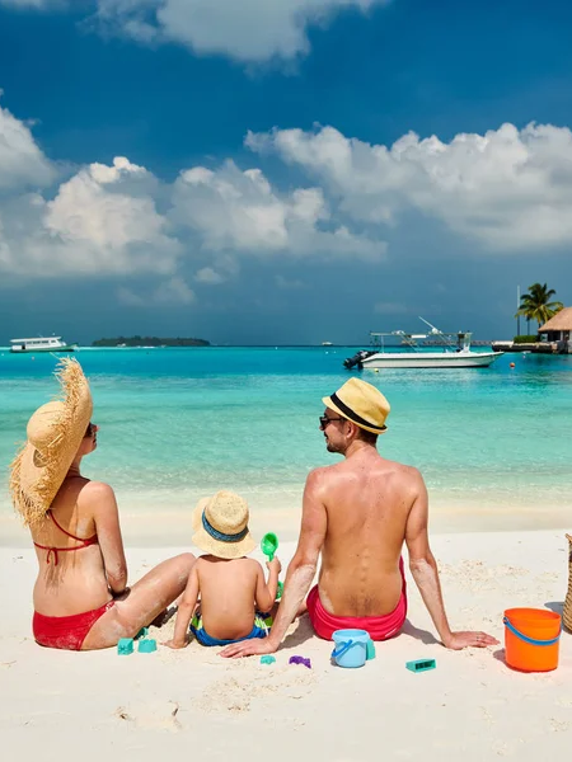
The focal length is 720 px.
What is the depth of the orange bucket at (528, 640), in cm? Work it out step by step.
Opposite edges: (532, 607), (532, 672)
Actual size ~ 30.6 cm
Size in the image = 672 - 607 = 65 px
Depth = focal length * actual size / size in the image = 720 * 30.6 / 65 = 339.0 cm
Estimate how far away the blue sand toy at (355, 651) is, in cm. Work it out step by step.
Opposite edges: (331, 651), (375, 651)
Actual size ~ 20.9 cm
Size in the image = 375 - 331 = 44 px
Depth = focal length * actual size / size in the image = 720 * 20.9 / 44 = 342.0 cm
